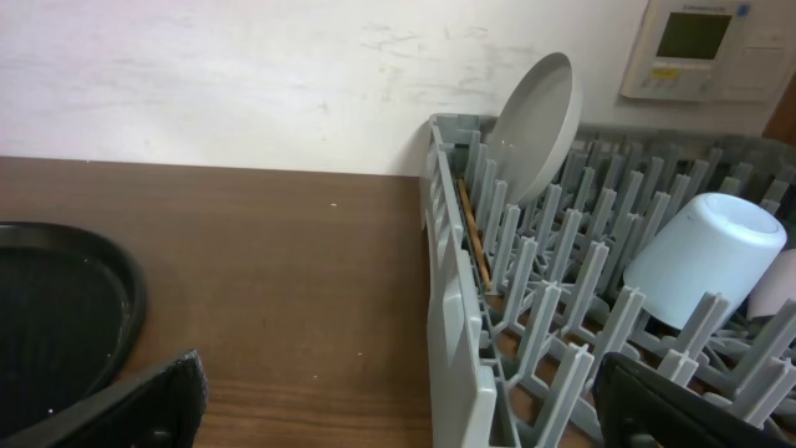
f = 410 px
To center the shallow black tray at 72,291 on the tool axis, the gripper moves 28.6 cm left and 13.1 cm down.
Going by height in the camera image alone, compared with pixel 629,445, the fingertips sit higher.
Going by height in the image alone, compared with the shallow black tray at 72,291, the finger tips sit lower.
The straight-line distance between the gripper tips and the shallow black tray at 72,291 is 38.4 cm.
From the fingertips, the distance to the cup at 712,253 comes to 27.1 cm.
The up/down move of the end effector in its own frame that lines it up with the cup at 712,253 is 5.7 cm down.
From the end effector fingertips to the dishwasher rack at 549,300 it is 18.7 cm.
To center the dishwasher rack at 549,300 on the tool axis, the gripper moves 9.7 cm right and 7.9 cm down.
